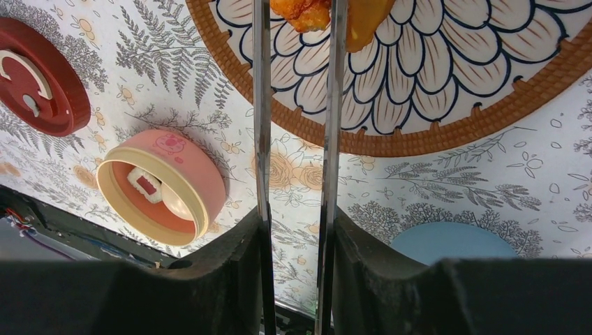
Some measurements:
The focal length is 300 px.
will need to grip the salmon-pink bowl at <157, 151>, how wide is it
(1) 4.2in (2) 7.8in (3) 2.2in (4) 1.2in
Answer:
1
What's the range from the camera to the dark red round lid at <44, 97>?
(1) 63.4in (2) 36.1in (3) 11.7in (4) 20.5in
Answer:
3
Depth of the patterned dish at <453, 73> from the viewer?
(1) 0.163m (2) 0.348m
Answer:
1
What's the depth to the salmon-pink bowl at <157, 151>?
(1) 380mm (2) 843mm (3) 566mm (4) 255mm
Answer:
4
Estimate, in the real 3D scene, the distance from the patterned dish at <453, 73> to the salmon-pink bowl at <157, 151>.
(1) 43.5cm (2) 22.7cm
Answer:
2
